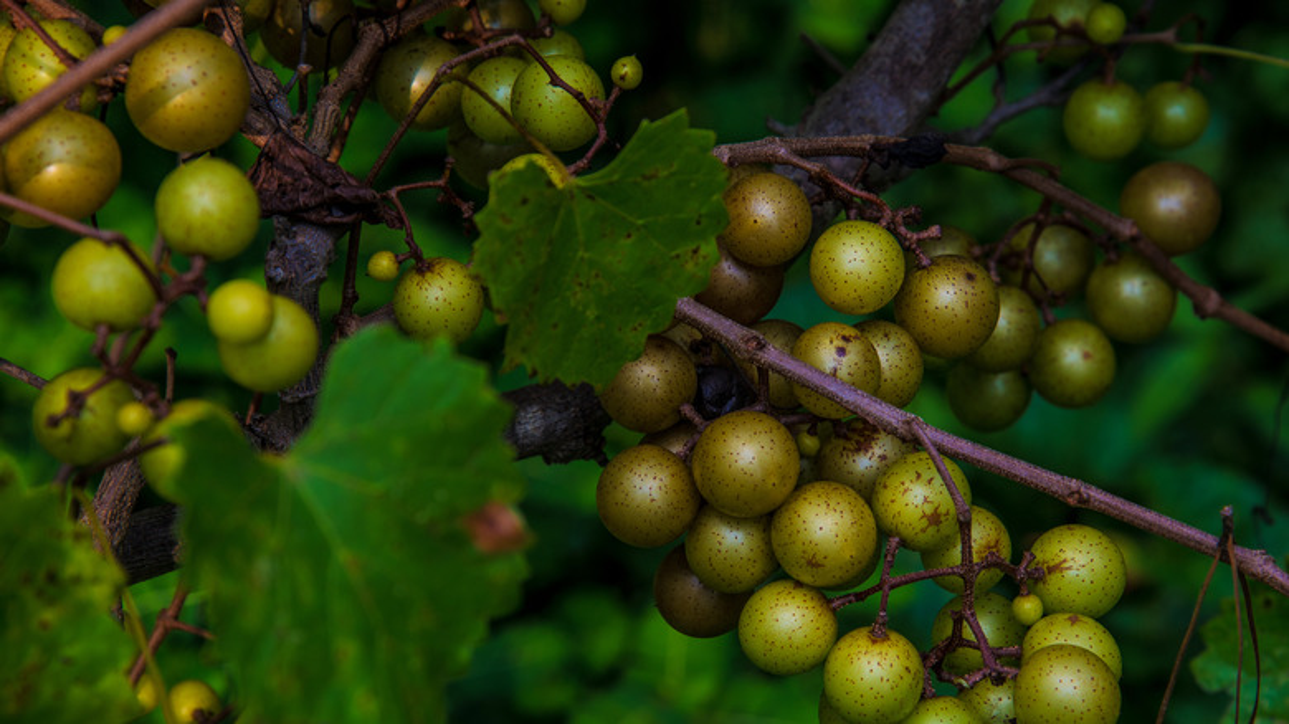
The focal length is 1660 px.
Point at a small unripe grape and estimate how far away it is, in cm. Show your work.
Location: (823, 534)
Endpoints: (784, 501), (866, 569)
Size in the image = √((866 - 784)² + (569 - 501)²) = 107 px
Physical size ≈ 2.1 cm
Distance from the camera = focal length × physical size / size in the image = 1660 × 2.1 / 107 = 32.6 cm
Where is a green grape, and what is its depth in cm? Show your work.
Location: (187, 91)
Endpoints: (129, 75), (248, 106)
Size in the image = √((248 - 129)² + (106 - 75)²) = 123 px
Physical size ≈ 2.2 cm
Distance from the camera = focal length × physical size / size in the image = 1660 × 2.2 / 123 = 29.7 cm
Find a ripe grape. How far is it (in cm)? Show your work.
Location: (746, 463)
Endpoints: (694, 473), (797, 453)
Size in the image = √((797 - 694)² + (473 - 453)²) = 105 px
Physical size ≈ 2.1 cm
Distance from the camera = focal length × physical size / size in the image = 1660 × 2.1 / 105 = 33.2 cm
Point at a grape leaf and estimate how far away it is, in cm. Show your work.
Location: (600, 250)
Endpoints: (508, 339), (713, 141)
Size in the image = √((713 - 508)² + (339 - 141)²) = 285 px
Physical size ≈ 5.4 cm
Distance from the camera = focal length × physical size / size in the image = 1660 × 5.4 / 285 = 31.5 cm
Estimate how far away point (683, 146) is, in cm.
31.3
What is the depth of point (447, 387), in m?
0.271
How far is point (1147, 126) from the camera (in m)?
0.431
